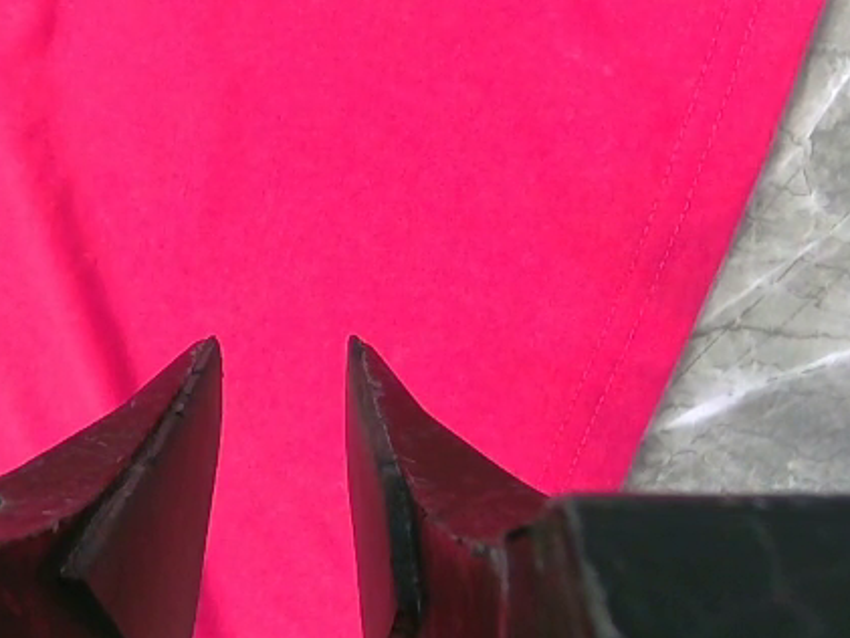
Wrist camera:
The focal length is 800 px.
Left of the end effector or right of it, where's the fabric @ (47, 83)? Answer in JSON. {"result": "left"}
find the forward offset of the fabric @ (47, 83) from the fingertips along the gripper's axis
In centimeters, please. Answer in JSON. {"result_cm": 13.6}
